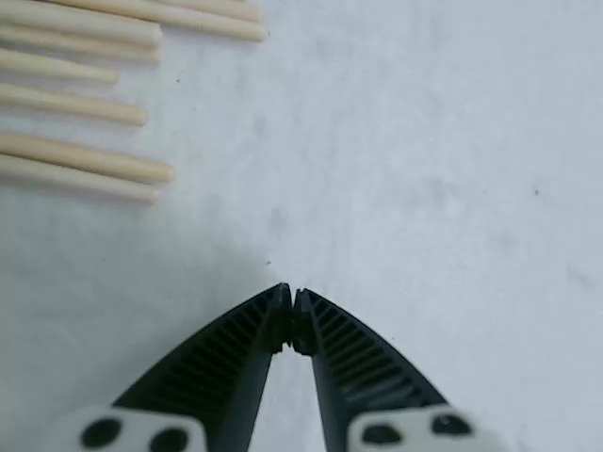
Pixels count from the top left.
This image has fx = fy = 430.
If you measured straight from pixel x=226, y=49 to pixel x=159, y=371 with a ruler, what would you get? Round it.

0.12 meters

Which sits further from the lens, pixel x=449, y=392 or pixel x=203, y=353?

pixel x=449, y=392

What's the range from the camera to pixel x=24, y=201? Round it.

0.15 meters

